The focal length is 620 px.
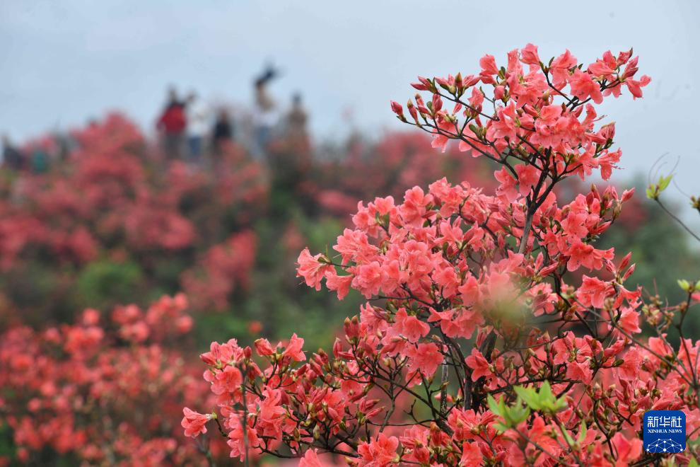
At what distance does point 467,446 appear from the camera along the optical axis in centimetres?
158

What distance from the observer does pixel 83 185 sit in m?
11.7

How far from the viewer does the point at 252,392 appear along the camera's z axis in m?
1.79

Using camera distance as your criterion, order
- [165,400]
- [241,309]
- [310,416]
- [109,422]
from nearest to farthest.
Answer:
[310,416] → [109,422] → [165,400] → [241,309]

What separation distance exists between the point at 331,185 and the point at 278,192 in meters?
1.05

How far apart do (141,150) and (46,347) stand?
7155 millimetres

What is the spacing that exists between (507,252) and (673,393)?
0.58 metres

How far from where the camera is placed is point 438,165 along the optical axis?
1169 centimetres

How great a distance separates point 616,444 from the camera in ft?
4.58

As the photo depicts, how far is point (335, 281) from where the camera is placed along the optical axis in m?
1.77

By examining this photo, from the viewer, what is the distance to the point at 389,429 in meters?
4.70

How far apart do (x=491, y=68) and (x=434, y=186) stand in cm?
37

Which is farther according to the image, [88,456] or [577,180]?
[577,180]

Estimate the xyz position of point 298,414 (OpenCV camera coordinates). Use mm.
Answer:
(-148, 523, 1801)

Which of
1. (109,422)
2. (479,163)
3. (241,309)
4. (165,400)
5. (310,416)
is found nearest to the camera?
(310,416)

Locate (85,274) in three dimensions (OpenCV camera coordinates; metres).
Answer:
(-3.96, 0.62, 9.30)

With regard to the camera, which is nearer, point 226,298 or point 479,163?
point 226,298

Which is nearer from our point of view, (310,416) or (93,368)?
(310,416)

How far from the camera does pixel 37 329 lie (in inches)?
315

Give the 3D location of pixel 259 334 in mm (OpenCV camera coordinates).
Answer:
(-1206, 1338, 8266)

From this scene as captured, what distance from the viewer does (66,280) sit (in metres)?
8.90

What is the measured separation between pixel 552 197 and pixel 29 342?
22.9 feet

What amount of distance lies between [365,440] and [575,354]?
2.42 ft
